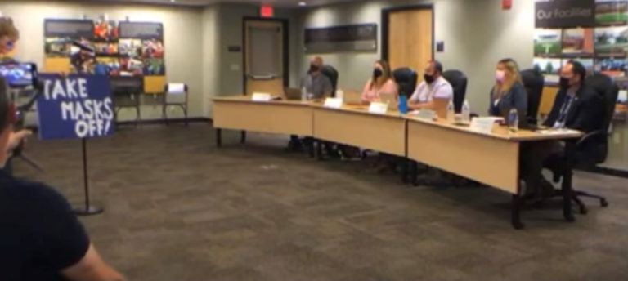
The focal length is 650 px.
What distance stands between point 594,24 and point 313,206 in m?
3.75

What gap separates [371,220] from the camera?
15.6 feet

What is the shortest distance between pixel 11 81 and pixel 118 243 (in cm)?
137

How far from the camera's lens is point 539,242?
421 cm

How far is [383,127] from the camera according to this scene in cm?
628

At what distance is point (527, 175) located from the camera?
15.4 ft

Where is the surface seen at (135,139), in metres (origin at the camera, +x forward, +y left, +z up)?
(9.77, 2.68, 0.02)

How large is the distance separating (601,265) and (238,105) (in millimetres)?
5542

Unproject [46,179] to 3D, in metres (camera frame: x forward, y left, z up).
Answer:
(6.45, 2.66, -0.39)

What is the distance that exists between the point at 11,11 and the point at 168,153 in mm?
4639

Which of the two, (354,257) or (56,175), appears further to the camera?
(56,175)

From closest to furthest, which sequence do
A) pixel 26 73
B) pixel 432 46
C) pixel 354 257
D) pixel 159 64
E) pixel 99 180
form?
pixel 354 257 → pixel 26 73 → pixel 99 180 → pixel 432 46 → pixel 159 64

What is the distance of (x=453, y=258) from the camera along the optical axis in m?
3.86

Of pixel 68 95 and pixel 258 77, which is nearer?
pixel 68 95

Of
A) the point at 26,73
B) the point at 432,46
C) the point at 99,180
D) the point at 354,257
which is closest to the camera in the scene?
the point at 354,257

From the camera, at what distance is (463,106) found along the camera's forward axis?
18.4ft

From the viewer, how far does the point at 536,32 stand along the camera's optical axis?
7.53 metres

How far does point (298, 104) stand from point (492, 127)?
3.33 metres

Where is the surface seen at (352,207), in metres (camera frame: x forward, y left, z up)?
(5.18, -0.31, -0.54)

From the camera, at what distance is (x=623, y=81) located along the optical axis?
6551 mm

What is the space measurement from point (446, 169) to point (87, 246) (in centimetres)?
439

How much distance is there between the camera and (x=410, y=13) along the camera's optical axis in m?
9.91
